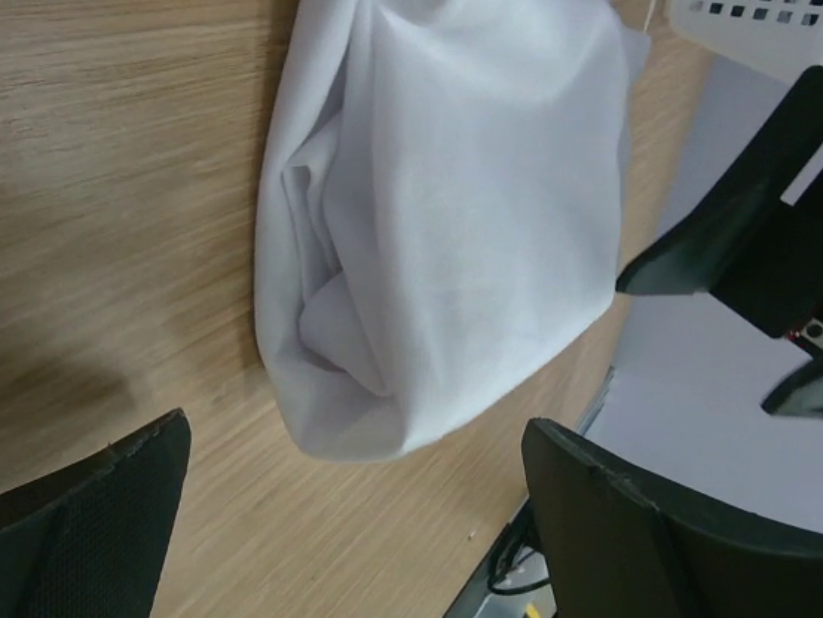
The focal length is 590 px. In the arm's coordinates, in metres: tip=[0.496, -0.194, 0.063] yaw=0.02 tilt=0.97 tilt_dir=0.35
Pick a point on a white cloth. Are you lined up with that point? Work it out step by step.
White cloth: pixel (438, 219)
Spot straight below the gripper: (228, 355)
Offset right in the image ~ 0.046 m
Offset up in the image ~ 0.038 m
Image right, in the arm's axes = (cos(yaw), sin(yaw)) = (cos(0.02), sin(0.02)) = (1.000, 0.020)
Image up, in the arm's axes = (-sin(yaw), cos(yaw)) = (-0.020, 1.000)
Move = offset right * image right + offset up * image up = 0.046 * (1.000, 0.020) + 0.038 * (-0.020, 1.000) = (0.045, 0.039) m
New position = tip + move = (0.496, -0.194) + (0.045, 0.039) = (0.541, -0.155) m
Length of the move = sqrt(0.045**2 + 0.039**2) = 0.060 m
Lined up (within 0.02 m)? 0.060 >= 0.02, so no
